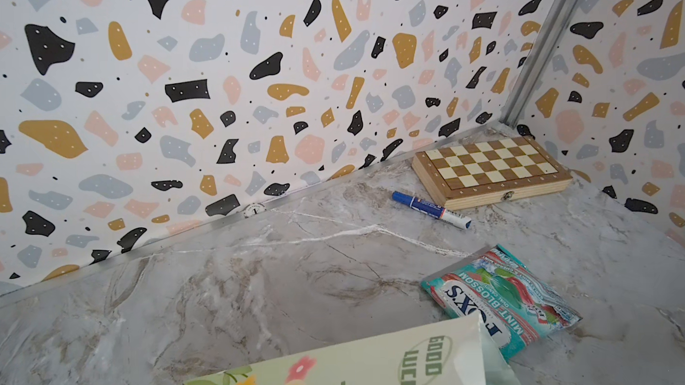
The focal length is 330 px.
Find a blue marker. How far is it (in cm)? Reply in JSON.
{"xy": [438, 212], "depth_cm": 53.6}
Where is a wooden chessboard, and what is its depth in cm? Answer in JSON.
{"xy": [481, 173], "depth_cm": 57.2}
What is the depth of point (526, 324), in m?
0.40
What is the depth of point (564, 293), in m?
0.46
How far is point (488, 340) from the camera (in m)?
0.15
